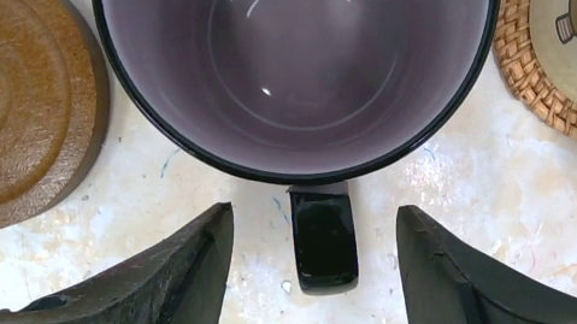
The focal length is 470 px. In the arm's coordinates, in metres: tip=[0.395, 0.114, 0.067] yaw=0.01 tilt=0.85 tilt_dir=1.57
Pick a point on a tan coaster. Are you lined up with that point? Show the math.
Tan coaster: pixel (23, 65)
Where the gripper would land if lowered vertically: (315, 196)
Gap right in the picture ≈ -0.113 m
Gap up in the picture ≈ 0.051 m
Picture right, in the arm's axes = (cos(yaw), sin(yaw)) = (cos(0.01), sin(0.01)) = (1.000, 0.010)
Picture up, in the arm's axes = (-sin(yaw), cos(yaw)) = (-0.010, 1.000)
Move = gap right × picture right + gap up × picture up = -0.113 × (1.000, 0.010) + 0.051 × (-0.010, 1.000) = (-0.114, 0.050) m
New position = tip + move = (0.395, 0.114) + (-0.114, 0.050) = (0.281, 0.164) m
Distance to move = √((-0.114)² + 0.050²) = 0.124 m
Lined up (within 0.02 m)? 0.124 ≥ 0.02, so no
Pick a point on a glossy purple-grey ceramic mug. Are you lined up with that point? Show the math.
Glossy purple-grey ceramic mug: pixel (296, 7)
Where the gripper would land if lowered vertically: (315, 196)
Gap right in the picture ≈ -0.007 m
Gap up in the picture ≈ 0.072 m
Picture right, in the arm's axes = (cos(yaw), sin(yaw)) = (cos(0.01), sin(0.01)) = (1.000, 0.010)
Picture up, in the arm's axes = (-sin(yaw), cos(yaw)) = (-0.010, 1.000)
Move = gap right × picture right + gap up × picture up = -0.007 × (1.000, 0.010) + 0.072 × (-0.010, 1.000) = (-0.008, 0.072) m
New position = tip + move = (0.395, 0.114) + (-0.008, 0.072) = (0.387, 0.186) m
Distance to move = √((-0.008)² + 0.072²) = 0.072 m
Lined up (within 0.02 m)? 0.072 ≥ 0.02, so no
